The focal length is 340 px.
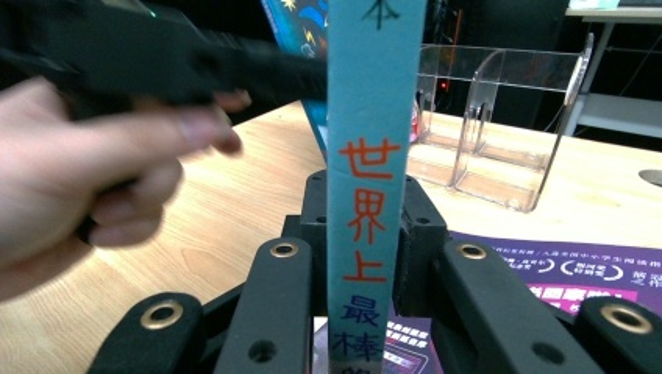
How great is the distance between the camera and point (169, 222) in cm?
33.4

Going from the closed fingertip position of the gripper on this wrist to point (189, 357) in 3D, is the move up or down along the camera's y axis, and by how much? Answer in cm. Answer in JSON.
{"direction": "down", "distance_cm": 1.9}

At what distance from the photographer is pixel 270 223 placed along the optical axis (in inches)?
12.91

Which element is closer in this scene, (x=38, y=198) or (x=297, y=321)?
(x=297, y=321)

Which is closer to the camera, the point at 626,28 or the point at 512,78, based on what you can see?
the point at 512,78

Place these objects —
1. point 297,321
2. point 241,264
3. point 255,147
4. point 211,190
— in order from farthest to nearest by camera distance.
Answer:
1. point 255,147
2. point 211,190
3. point 241,264
4. point 297,321

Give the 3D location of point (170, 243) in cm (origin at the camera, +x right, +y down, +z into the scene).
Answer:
(-14.3, 5.0, 30.4)

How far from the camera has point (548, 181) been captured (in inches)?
14.96

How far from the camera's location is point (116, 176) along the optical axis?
123mm

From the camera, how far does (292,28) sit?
0.311 metres

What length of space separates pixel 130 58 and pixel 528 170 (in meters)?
0.419

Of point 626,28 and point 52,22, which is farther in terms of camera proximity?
point 626,28

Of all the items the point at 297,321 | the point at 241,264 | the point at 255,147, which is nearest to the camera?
the point at 297,321

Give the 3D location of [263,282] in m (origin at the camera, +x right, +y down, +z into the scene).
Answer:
(-0.012, 0.018, 0.064)

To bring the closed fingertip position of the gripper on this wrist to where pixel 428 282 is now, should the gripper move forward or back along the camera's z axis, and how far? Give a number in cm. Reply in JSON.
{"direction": "back", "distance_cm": 3.1}

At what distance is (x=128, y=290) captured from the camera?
25.9 centimetres

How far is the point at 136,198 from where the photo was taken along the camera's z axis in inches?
5.46

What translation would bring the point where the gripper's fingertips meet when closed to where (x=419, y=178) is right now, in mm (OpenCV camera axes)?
(95, -19, 280)

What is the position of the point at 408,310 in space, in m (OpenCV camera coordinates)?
(0.020, 0.031, 0.084)

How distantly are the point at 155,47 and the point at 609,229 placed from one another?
0.378 meters

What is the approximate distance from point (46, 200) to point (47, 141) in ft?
0.064

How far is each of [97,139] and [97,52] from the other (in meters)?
0.030

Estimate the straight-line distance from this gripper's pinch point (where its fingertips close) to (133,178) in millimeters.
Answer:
92

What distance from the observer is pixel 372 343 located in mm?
75

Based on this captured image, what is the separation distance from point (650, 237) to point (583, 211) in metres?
0.052

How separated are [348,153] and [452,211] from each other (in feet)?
1.006

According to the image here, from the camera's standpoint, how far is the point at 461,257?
2.86 inches
